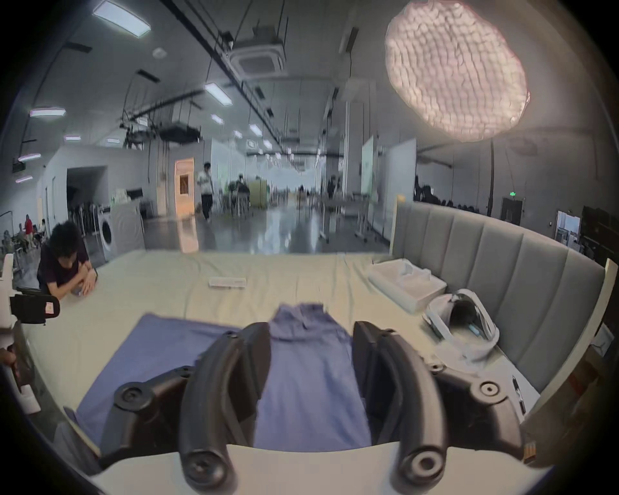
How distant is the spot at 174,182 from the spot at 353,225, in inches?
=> roughly 273.2 in
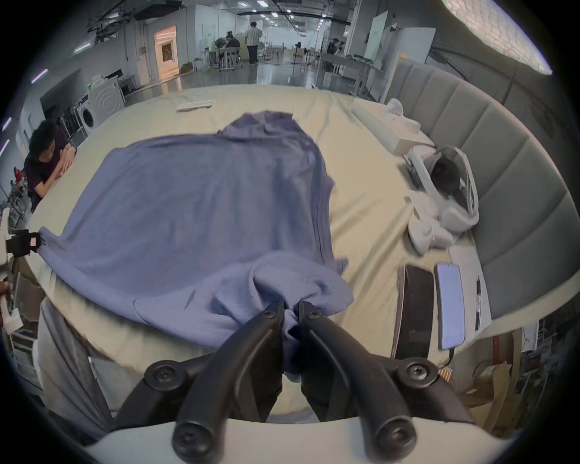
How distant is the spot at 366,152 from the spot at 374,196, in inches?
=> roughly 6.6 in
